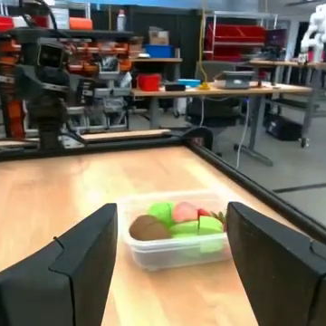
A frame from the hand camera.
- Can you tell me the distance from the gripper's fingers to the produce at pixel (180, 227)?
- 274 millimetres
